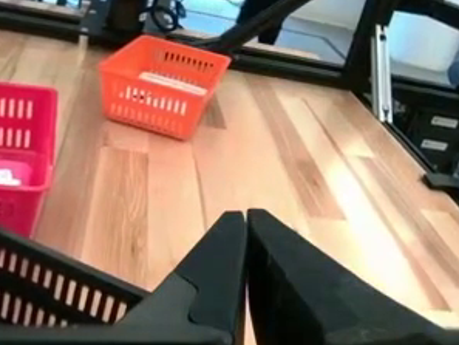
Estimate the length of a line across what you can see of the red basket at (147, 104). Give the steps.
Actual span ≈ 11.4 cm
Opposite edges: (99, 69), (209, 99)
Span in the image = √((209 − 99)² + (99 − 69)²) = 114 px
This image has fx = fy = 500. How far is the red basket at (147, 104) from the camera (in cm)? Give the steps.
Depth = focal length × actual span / span in the image = 500 × 11.4 / 114 = 50.0 cm
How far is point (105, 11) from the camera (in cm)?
78.3
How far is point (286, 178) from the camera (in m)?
0.490
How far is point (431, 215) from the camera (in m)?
0.488
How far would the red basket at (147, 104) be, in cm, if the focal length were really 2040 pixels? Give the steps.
Depth = focal length × actual span / span in the image = 2040 × 11.4 / 114 = 204.0 cm
